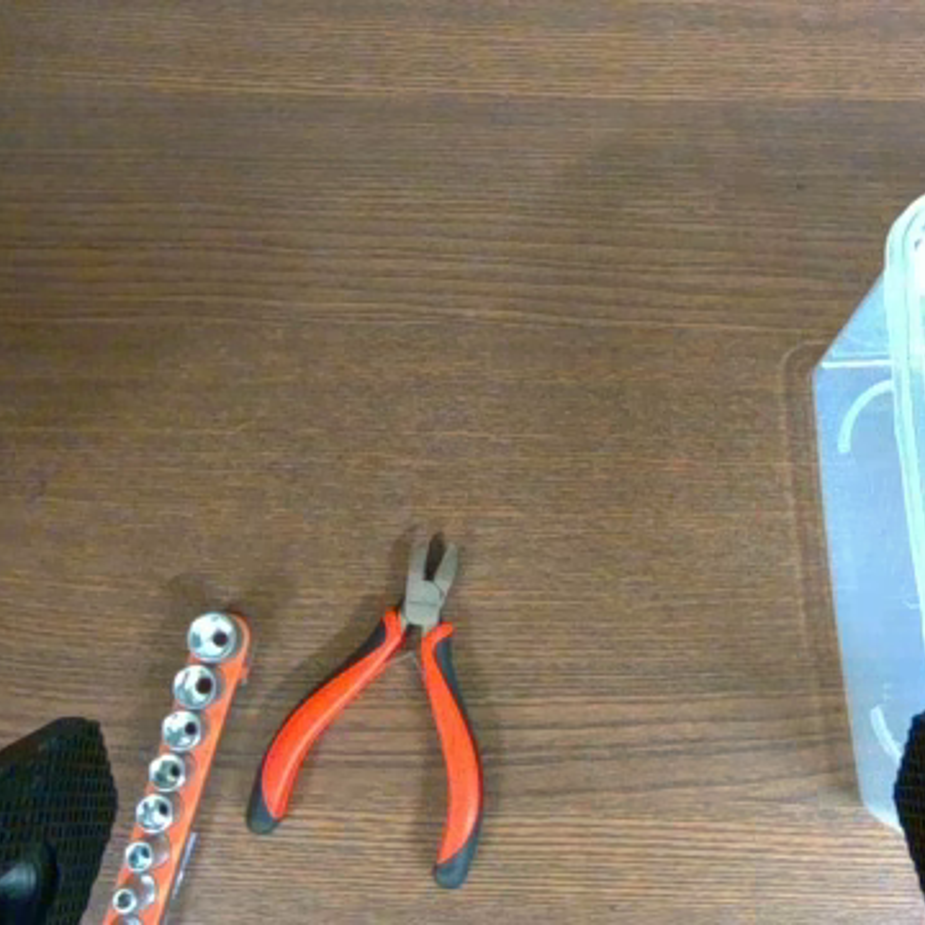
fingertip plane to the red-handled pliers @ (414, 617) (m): 0.16
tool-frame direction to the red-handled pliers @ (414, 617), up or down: down
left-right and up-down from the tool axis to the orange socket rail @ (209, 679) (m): 0.10 left / 0.11 down
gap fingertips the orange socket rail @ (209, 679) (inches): 8
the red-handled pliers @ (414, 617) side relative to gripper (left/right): left
